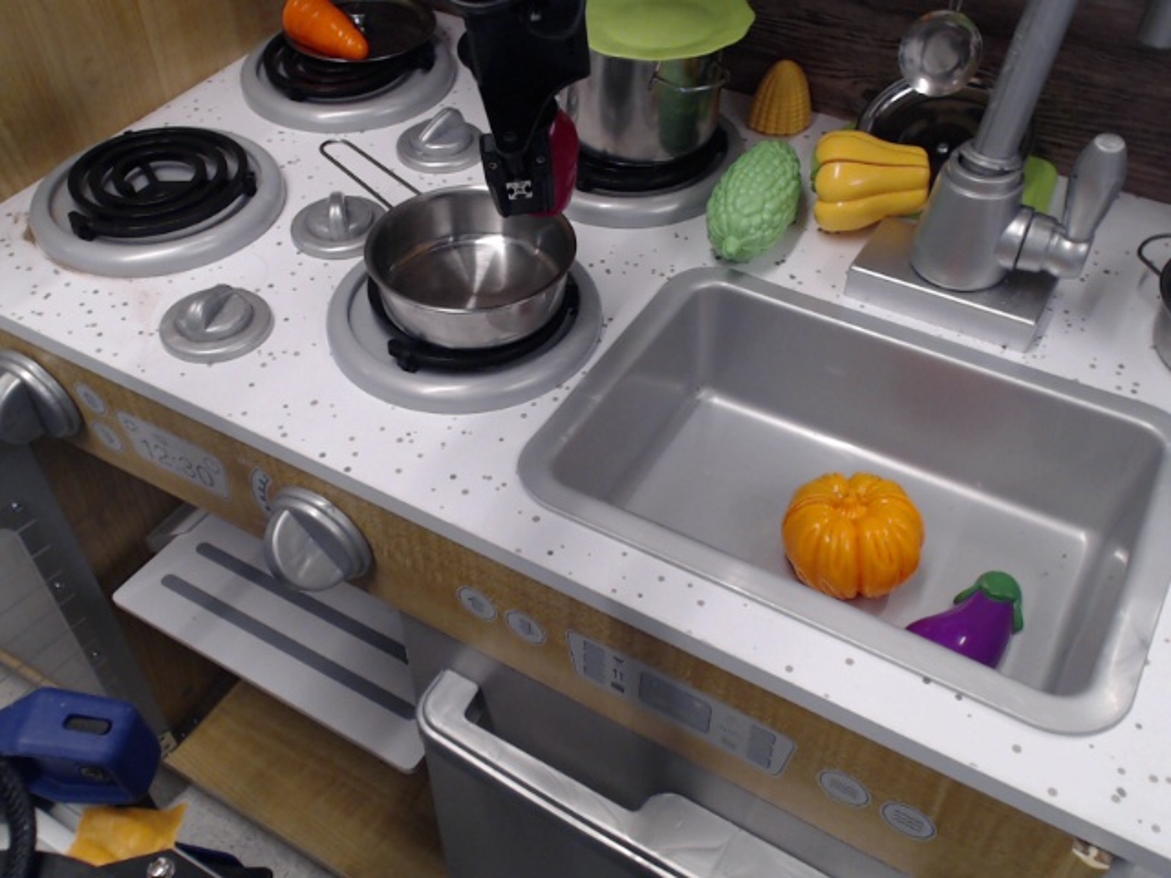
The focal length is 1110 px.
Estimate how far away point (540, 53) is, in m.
0.442
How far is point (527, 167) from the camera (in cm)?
45.6
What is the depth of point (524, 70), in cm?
44.8
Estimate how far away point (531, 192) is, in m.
0.459
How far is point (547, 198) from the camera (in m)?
0.492
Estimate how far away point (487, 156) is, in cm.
45.7
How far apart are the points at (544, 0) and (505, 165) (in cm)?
6.7
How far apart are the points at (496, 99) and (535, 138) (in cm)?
2.2
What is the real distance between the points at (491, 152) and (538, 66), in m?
0.039
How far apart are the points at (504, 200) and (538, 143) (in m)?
0.035
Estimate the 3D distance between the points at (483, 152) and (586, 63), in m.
0.055
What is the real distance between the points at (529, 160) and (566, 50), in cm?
4.6
